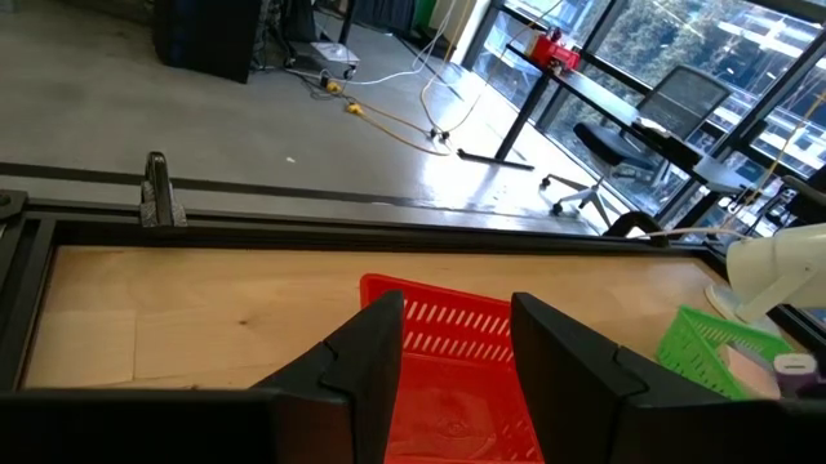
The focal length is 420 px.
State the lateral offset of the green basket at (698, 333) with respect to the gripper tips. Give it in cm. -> I'd say 24.5 centimetres to the right.
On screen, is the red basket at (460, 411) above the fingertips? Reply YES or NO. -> NO.
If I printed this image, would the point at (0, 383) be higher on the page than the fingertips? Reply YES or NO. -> NO.
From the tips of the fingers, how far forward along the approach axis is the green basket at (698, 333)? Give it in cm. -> The green basket at (698, 333): 22.8 centimetres.
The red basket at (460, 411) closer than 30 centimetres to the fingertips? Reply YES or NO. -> YES
